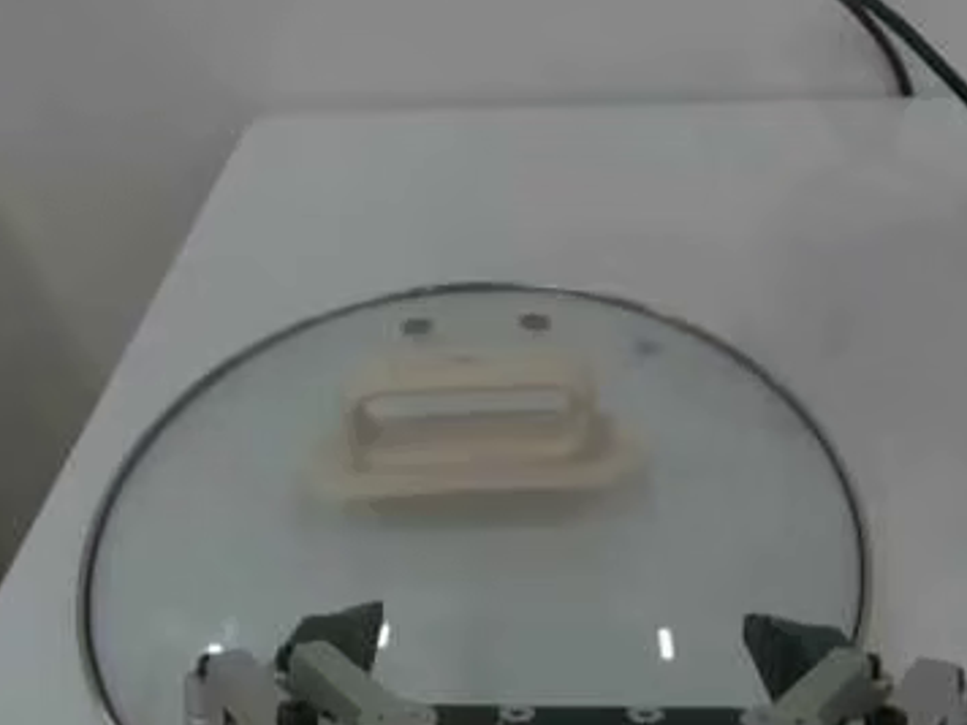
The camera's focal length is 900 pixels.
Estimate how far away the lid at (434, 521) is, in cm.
33.7
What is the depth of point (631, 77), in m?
0.61
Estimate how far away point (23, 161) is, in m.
0.63
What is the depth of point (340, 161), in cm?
55.9
